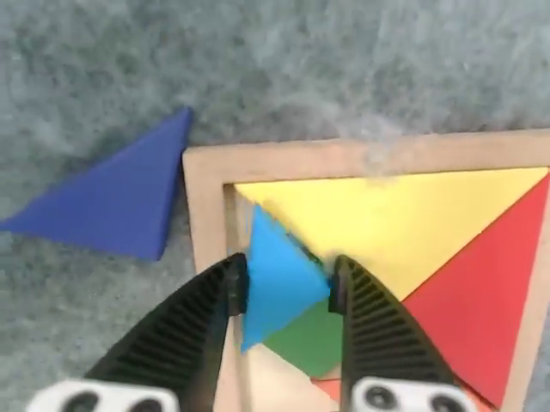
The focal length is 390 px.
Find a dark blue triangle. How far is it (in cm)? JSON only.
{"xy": [113, 208], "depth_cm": 11.3}
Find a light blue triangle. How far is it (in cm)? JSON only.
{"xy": [289, 283], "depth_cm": 11.8}
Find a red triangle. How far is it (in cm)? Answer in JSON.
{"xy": [468, 306], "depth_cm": 13.2}
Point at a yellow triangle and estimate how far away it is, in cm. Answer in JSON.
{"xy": [404, 225], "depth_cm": 12.0}
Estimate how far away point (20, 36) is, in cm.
10.4
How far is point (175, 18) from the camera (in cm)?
10.4
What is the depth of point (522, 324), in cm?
13.8
